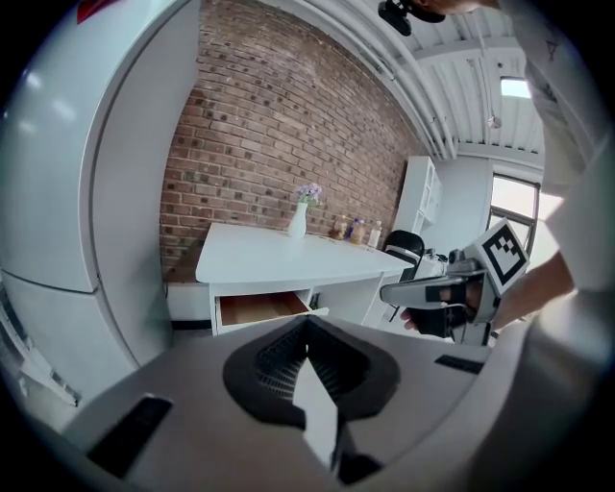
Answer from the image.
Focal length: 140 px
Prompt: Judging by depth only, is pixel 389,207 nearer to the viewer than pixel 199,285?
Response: no

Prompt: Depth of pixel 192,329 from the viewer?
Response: 30.2 inches

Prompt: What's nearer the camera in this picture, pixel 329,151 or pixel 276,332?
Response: pixel 276,332

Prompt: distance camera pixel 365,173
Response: 47.3 inches

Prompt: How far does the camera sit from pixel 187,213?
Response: 25.1 inches

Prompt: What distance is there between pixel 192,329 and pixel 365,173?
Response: 73.5 inches

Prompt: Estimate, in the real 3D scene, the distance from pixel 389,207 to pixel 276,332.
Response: 72.8 inches

